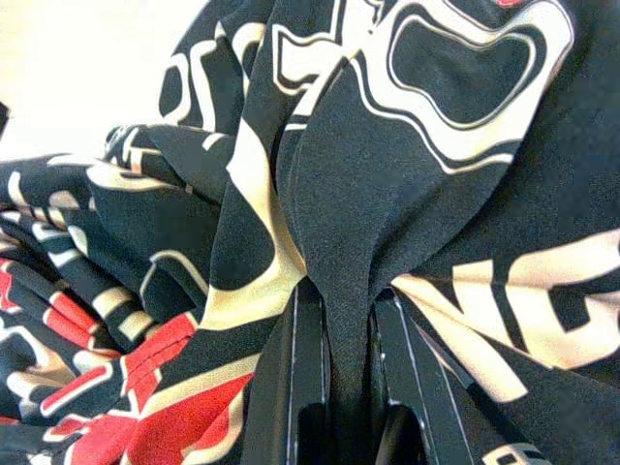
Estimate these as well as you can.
(1) Give me the range from the camera to the spot at pixel 243,53. (Unit: cm) Leave out the unit.
Solution: 12.7
(2) Give me the range from the camera to the spot at pixel 179,161. (Unit: cm) Leave out the unit.
Solution: 12.0
(3) Give me the range from the camera to the spot at pixel 22,365. (Unit: cm) Leave out the unit.
Solution: 12.9
(4) Give me the range from the camera to the spot at pixel 294,348. (Unit: cm) Leave out the unit.
Solution: 7.3
(5) Give me the range from the camera to the spot at pixel 133,294. (Unit: cm) Leave out the unit.
Solution: 12.9
(6) Give me the range from the camera to the spot at pixel 540,249. (Unit: cm) Leave out the unit.
Solution: 9.2
(7) Depth to the spot at pixel 415,377, please. (Unit: cm) Leave out the unit.
Solution: 6.8
